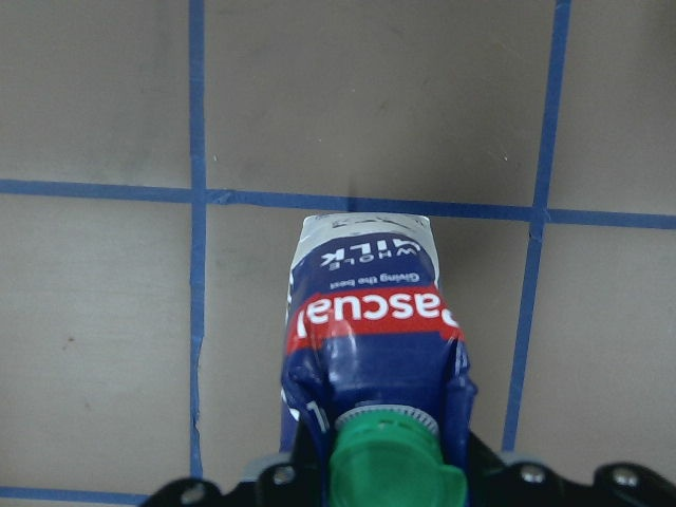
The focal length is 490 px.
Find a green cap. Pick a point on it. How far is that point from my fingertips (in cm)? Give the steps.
Where the fingertips would meet: at (376, 430), depth ≈ 16.0 cm
Green cap: at (386, 464), depth ≈ 12.1 cm
Ahead = object depth − fingertip depth = 12.1 − 16.0 = -3.9 cm
Right of the fingertips ≈ 0.0 cm
Down from the fingertips ≈ -0.6 cm
Total distance = √(ahead² + right² + down²) = √((-3.9)² + 0.0² + (-0.6)²) = 3.9 cm
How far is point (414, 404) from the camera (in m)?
0.14
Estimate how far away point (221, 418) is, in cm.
37.2
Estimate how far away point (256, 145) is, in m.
0.34
